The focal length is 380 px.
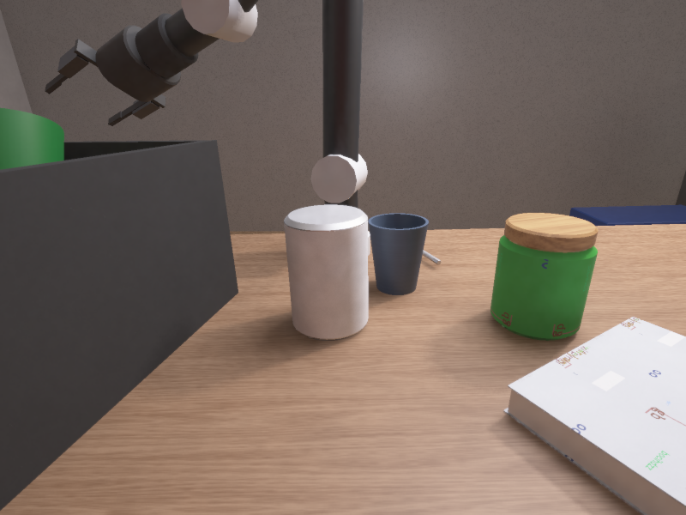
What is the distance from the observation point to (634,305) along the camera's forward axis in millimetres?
387

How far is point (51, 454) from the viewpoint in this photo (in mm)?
228

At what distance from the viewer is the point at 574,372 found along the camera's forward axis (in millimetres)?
260

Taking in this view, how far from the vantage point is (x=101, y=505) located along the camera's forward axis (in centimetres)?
20.3

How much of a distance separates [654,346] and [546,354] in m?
0.074

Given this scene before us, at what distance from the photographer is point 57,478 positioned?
0.219 metres

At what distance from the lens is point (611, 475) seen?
0.202m

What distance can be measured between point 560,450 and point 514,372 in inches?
2.86

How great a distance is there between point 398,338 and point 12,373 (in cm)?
26.8

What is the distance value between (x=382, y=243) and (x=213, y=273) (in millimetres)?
177

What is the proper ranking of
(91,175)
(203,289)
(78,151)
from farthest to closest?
(78,151) → (203,289) → (91,175)

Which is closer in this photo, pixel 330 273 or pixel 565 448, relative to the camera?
pixel 565 448

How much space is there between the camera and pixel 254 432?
0.810 feet

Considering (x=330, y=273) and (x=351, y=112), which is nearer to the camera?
(x=330, y=273)

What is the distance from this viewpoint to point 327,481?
213 millimetres

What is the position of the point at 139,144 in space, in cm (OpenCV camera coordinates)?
(-20.8, -11.5, 38.4)

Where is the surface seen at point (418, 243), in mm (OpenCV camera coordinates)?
(80, -15, 397)
